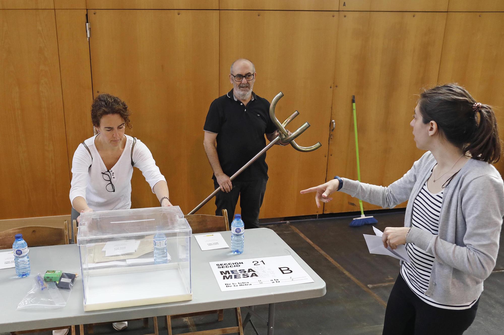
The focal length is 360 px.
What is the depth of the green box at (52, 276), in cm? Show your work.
Edge pixels: (43, 275), (60, 276)
Physical size ≈ 7.4 cm
Size in pixels = sqrt((60 - 43)^2 + (276 - 275)^2) = 17 px
Distance from the camera = focal length * physical size / size in pixels = 360 * 7.4 / 17 = 156.7 cm
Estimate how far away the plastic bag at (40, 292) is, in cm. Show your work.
Edge pixels: (18, 304), (66, 303)
Physical size ≈ 19.6 cm
Size in pixels = sqrt((66 - 18)^2 + (304 - 303)^2) = 48 px
Distance from the camera = focal length * physical size / size in pixels = 360 * 19.6 / 48 = 147.0 cm
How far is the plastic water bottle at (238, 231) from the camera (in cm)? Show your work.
Edge pixels: (237, 213), (237, 254)
Physical size ≈ 21.0 cm
Size in pixels = 254 - 213 = 41 px
Distance from the camera = focal length * physical size / size in pixels = 360 * 21.0 / 41 = 184.4 cm
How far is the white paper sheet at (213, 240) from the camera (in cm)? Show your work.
Edge pixels: (194, 235), (229, 247)
Physical size ≈ 20.7 cm
Size in pixels = sqrt((229 - 194)^2 + (247 - 235)^2) = 37 px
Distance from the camera = focal length * physical size / size in pixels = 360 * 20.7 / 37 = 201.4 cm
